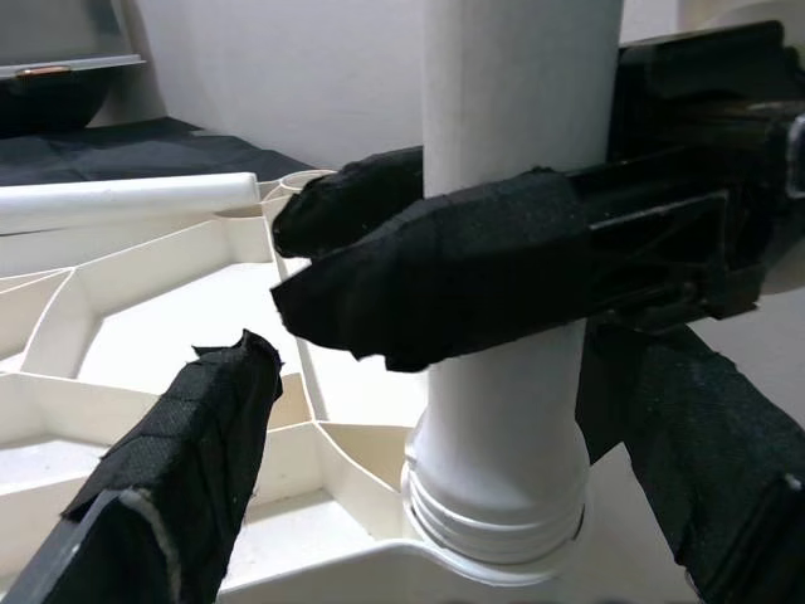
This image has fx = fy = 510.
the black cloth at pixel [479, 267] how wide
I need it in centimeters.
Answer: About 2.1 centimeters
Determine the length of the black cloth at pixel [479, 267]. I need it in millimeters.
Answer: About 41 millimeters
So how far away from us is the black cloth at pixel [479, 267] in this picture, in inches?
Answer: About 2.4 inches
